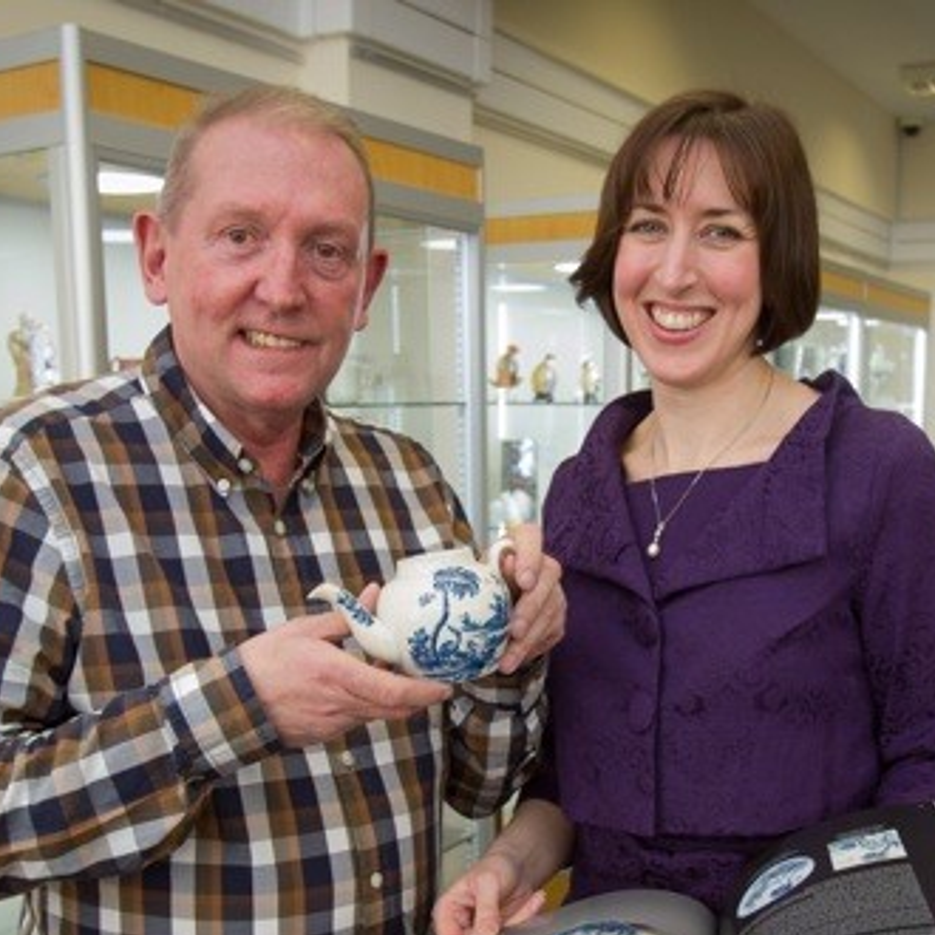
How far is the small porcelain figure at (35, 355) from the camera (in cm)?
205.5
